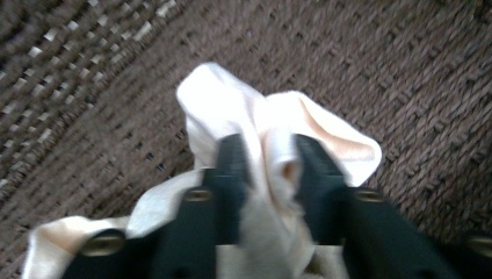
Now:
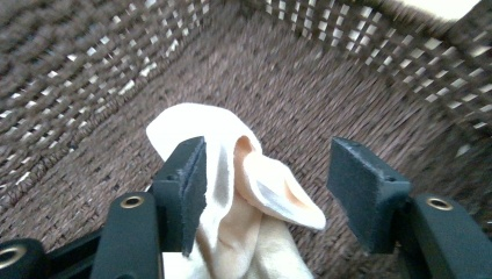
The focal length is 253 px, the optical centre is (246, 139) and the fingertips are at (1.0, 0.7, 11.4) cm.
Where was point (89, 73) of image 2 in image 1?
[97, 13]
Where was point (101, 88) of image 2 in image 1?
[113, 33]
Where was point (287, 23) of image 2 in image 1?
out of view
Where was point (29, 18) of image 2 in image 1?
out of view
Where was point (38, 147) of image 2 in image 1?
[54, 101]
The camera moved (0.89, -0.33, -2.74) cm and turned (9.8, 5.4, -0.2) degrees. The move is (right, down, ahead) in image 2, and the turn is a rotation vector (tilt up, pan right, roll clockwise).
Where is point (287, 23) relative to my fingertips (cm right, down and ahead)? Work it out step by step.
Match in image 1: out of view, so can't triangulate
Depth by eye ≈ 20.6 cm
Right of the camera = (x − centre x) × depth / focal length = (287 − 246) × 20.6 / 253 = 3.3 cm
Down from the camera = (y − centre y) × depth / focal length = (23 − 139) × 20.6 / 253 = -9.4 cm
Offset = (right, down, depth) − fingertips = (3.3, -9.4, 20.6) − (1.0, 0.7, 11.4) = (2.3, -10.1, 9.2) cm
Is that point where the fingertips would close? no
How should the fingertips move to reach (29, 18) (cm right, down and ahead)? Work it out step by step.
Match in image 1: out of view, so can't triangulate
Depth by eye ≈ 13.0 cm
Right of the camera = (x − centre x) × depth / focal length = (29 − 246) × 13.0 / 253 = -11.2 cm
Down from the camera = (y − centre y) × depth / focal length = (18 − 139) × 13.0 / 253 = -6.2 cm
Offset = (right, down, depth) − fingertips = (-11.2, -6.2, 13.0) − (1.0, 0.7, 11.4) = (-12.2, -6.9, 1.6) cm
Is that point where the fingertips would close? no
